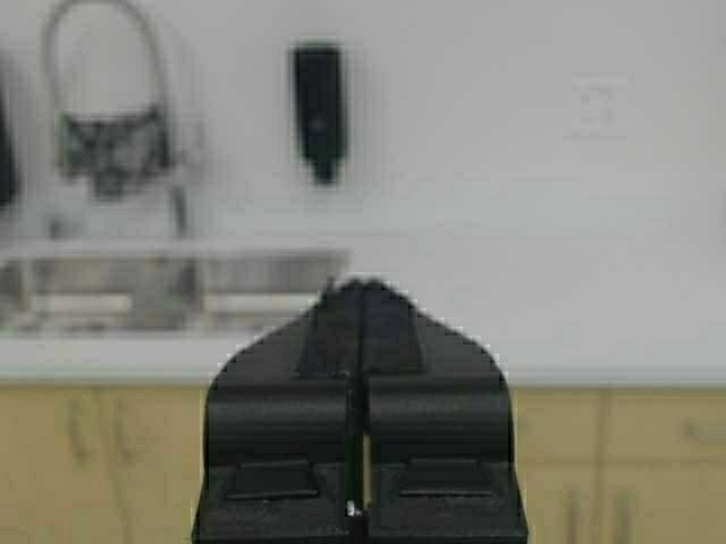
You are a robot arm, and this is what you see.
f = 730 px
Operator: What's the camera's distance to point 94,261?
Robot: roughly 147.1 centimetres
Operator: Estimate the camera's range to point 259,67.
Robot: roughly 141.3 centimetres
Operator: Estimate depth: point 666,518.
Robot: roughly 108.6 centimetres
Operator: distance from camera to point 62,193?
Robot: roughly 153.5 centimetres
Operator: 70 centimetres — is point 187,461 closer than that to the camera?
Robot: no
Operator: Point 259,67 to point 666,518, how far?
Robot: roughly 106.4 centimetres
